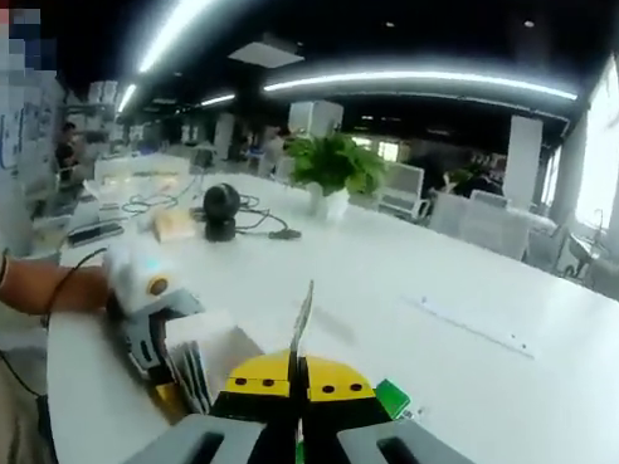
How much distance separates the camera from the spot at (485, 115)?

About 3.426 m

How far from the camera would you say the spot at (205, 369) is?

About 0.201 m

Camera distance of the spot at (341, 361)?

About 0.311 m

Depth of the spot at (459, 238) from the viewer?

About 1.017 m

